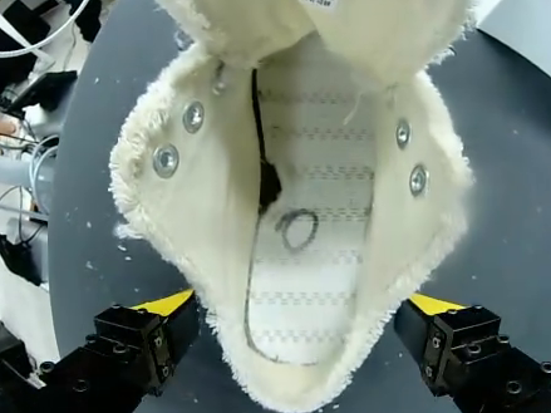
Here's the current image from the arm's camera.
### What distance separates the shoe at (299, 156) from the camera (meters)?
0.155 meters

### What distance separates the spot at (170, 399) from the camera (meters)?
0.160 meters

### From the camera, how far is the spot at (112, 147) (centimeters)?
16.9 centimeters

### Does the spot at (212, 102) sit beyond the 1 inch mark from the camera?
yes

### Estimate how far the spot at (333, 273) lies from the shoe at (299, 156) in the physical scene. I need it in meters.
0.071 meters

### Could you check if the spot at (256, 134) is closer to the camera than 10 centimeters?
no

